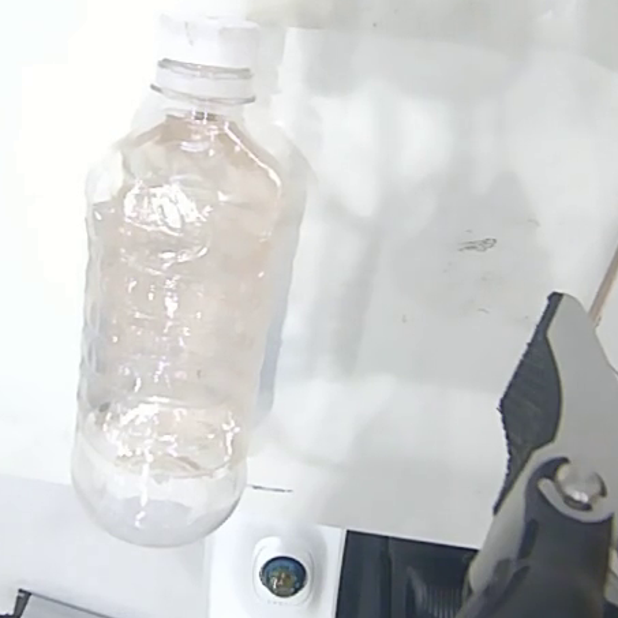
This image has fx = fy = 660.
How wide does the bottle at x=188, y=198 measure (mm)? About 57 millimetres.
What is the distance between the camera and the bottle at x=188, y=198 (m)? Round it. About 0.19 metres.
